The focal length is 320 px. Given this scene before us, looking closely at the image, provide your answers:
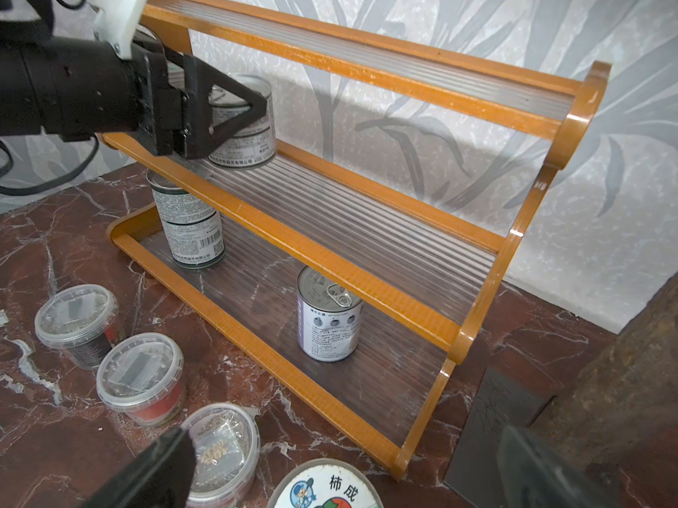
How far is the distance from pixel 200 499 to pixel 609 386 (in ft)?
0.998

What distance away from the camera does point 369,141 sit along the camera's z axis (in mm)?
580

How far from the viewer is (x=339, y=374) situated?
373 millimetres

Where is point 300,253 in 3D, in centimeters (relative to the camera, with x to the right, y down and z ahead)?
(-3.4, 0.0, 28.9)

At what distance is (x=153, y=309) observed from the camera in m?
0.429

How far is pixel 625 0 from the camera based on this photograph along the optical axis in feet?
1.083

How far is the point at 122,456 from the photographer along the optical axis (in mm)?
309

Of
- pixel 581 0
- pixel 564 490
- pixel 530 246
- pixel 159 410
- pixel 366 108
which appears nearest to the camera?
pixel 564 490

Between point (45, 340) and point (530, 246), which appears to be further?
point (530, 246)

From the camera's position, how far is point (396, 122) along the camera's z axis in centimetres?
53.7

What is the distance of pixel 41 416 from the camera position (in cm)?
32.9

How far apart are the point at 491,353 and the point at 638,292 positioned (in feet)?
0.787

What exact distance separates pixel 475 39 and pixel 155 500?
516 millimetres

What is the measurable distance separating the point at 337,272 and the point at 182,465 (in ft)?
0.630

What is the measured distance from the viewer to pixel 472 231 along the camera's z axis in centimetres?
32.6

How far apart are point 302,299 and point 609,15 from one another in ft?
1.413

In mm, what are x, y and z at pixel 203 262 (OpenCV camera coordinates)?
(-189, 11, 459)

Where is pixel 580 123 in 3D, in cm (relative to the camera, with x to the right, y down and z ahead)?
(12.3, -6.2, 16.3)

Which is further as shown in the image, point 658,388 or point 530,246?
point 530,246

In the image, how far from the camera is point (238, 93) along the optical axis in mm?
272

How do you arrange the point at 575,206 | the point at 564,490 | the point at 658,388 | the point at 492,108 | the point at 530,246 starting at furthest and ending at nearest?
the point at 530,246, the point at 575,206, the point at 658,388, the point at 492,108, the point at 564,490

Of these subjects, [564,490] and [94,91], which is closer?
[564,490]

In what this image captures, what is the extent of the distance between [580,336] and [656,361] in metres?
0.278
